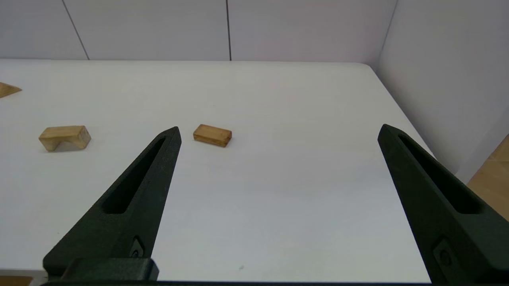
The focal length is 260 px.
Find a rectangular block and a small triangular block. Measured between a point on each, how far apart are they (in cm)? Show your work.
Rectangular block: at (212, 134), depth ≈ 40.0 cm
Small triangular block: at (8, 89), depth ≈ 55.1 cm
Difference across the image ≈ 47.7 cm
Depth difference = 55.1 - 40.0 = 15.1 cm
Distance = √(difference across the image² + depth difference²) = √(47.7² + 15.1²) = 50.0 cm
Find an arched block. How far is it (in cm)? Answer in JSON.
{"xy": [64, 137], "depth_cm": 38.2}
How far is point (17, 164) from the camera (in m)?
0.376
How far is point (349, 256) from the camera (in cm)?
26.5
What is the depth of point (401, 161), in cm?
10.3
